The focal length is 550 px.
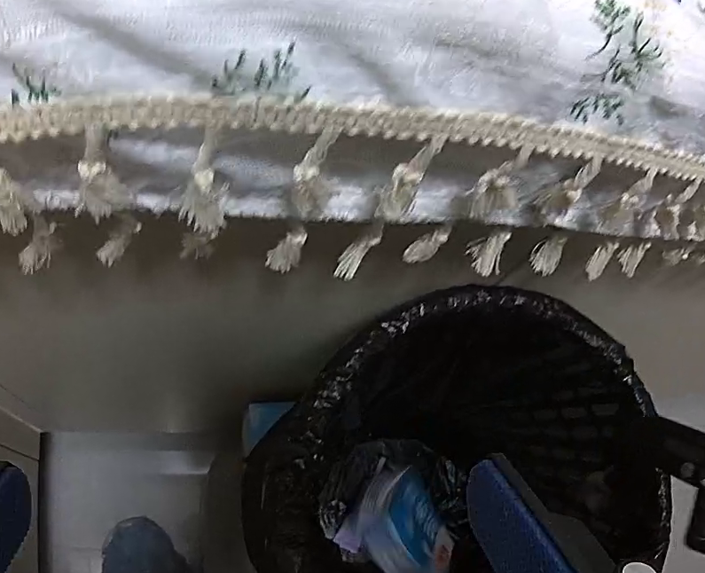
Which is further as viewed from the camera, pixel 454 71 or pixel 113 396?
pixel 113 396

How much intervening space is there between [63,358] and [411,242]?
12.03 inches

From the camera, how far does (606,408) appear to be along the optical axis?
36.7 cm

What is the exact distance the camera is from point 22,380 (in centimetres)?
44.3

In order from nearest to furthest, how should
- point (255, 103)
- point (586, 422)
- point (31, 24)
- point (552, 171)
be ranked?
point (31, 24) < point (255, 103) < point (552, 171) < point (586, 422)

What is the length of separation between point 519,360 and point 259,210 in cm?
27.7

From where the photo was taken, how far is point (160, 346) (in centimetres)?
37.7

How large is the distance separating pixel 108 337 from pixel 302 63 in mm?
286

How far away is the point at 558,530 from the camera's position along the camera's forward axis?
8.4cm

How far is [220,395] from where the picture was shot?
0.545 metres

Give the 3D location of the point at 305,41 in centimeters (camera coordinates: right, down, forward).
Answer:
(-0.9, -5.8, 12.1)

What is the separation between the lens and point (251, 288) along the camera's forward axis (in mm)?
293

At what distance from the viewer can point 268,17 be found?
11.5 cm

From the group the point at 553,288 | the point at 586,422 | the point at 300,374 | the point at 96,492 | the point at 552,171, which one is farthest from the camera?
the point at 96,492

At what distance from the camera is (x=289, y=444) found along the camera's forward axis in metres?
0.275

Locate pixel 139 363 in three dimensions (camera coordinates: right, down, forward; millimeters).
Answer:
(-172, 62, 417)

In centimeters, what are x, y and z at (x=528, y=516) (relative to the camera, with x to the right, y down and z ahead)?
(3.3, 4.0, 8.9)

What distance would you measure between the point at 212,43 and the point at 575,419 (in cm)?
37.9

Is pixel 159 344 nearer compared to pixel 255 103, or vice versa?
pixel 255 103

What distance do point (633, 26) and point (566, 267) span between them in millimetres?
147

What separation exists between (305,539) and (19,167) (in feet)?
0.717

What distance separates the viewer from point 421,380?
432mm

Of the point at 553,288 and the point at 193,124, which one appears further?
the point at 553,288
